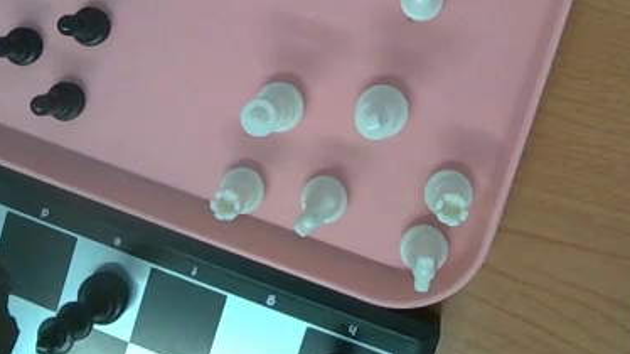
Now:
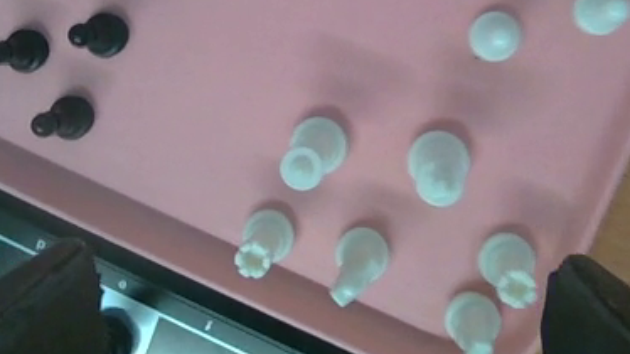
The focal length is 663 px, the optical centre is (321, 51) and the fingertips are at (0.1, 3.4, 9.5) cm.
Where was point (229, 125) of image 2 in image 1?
[202, 96]
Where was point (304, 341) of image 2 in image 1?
[278, 278]
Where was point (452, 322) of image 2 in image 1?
[405, 250]
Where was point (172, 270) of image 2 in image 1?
[160, 225]
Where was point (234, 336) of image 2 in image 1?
[218, 278]
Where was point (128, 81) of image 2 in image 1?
[112, 65]
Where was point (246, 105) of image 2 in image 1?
[215, 77]
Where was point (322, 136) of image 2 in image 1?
[281, 98]
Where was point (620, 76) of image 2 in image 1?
[531, 25]
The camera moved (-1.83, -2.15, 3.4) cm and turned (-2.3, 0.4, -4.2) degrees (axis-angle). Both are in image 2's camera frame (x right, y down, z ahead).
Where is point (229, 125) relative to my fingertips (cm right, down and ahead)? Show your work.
Match in image 1: (202, 96)
Lens distortion: small
With the camera's turn undone = (202, 96) rotated by (2.3, -0.4, 4.2) degrees = (195, 60)
Parallax in y = 60 - 125 = -65 px
Pixels from centre = 60 - 51 = 9 px
Depth = (focal length * move down - pixels from centre * move ahead) / parallax = (663 * (-2.15) - 9 * 3.4) / (-65) = (-1425.45 - 30.6) / (-65) = -1456.05 / (-65) = 22.4 cm
Right of the camera = (x - centre x) * depth / focal length = (229 - 321) * 22.4 / 663 = -3.1 cm
Down from the camera = (y - centre y) * depth / focal length = (125 - 51) * 22.4 / 663 = 2.5 cm
From the fingertips = (right, down, depth) - fingertips = (-3.1, 2.5, 22.4) - (0.1, 3.4, 9.5) = (-3.2, -0.9, 12.9) cm
Would the fingertips close on that exact spot? no
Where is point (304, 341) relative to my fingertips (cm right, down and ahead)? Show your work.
Match in image 1: (278, 278)
Lens distortion: small
With the camera's turn undone = (278, 278) rotated by (2.3, -0.4, 4.2) degrees = (259, 245)
Parallax in y = 245 - 341 = -96 px
Pixels from centre = 245 - 51 = 194 px
Depth = (focal length * move down - pixels from centre * move ahead) / parallax = (663 * (-2.15) - 194 * 3.4) / (-96) = (-1425.45 - 659.6) / (-96) = -2085.05 / (-96) = 21.7 cm
Right of the camera = (x - centre x) * depth / focal length = (304 - 321) * 21.7 / 663 = -0.6 cm
Down from the camera = (y - centre y) * depth / focal length = (341 - 51) * 21.7 / 663 = 9.5 cm
From the fingertips = (right, down, depth) - fingertips = (-0.6, 9.5, 21.7) - (0.1, 3.4, 9.5) = (-0.7, 6.1, 12.2) cm
Would the fingertips close on that exact spot? no
